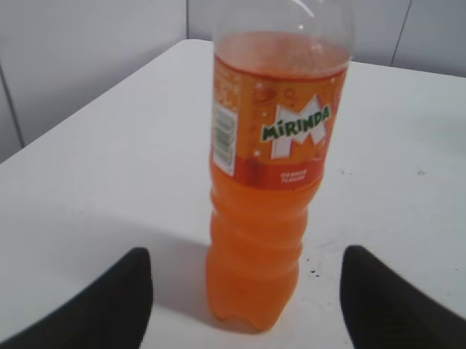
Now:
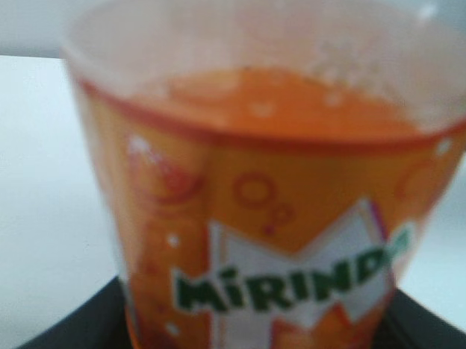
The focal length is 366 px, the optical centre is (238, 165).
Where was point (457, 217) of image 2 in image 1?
out of view
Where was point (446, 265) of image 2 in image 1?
out of view
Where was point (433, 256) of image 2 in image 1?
out of view
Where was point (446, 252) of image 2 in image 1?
out of view
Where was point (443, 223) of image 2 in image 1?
out of view
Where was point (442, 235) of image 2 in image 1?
out of view
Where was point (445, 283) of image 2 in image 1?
out of view
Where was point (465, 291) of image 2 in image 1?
out of view
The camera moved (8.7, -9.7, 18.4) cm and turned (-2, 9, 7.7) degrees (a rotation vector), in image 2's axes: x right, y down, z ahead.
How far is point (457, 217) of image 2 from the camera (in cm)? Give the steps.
Match in image 1: out of view, so can't triangulate
Depth ≈ 19.2 cm
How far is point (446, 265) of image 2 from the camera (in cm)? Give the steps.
Match in image 1: out of view, so can't triangulate
Depth ≈ 16.7 cm
